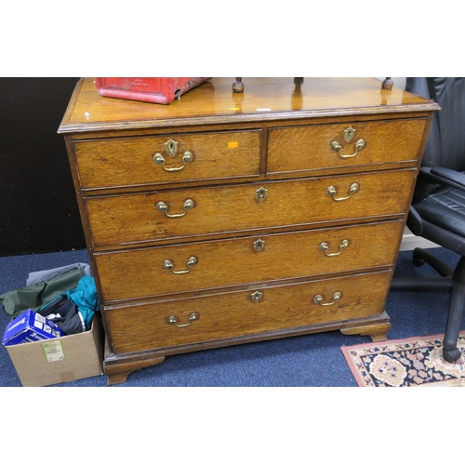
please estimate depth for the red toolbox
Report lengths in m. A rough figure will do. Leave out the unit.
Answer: 1.8
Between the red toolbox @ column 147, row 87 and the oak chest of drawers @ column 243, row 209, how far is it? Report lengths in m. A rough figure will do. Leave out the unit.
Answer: 0.4
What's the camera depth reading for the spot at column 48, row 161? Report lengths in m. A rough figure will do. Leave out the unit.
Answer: 2.4
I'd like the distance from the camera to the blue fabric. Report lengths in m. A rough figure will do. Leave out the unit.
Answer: 2.1
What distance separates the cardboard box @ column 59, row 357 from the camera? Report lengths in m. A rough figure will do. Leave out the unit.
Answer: 2.0
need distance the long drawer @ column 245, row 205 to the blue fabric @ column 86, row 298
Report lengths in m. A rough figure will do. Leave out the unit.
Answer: 0.6
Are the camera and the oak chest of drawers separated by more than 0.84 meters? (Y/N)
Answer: Y.
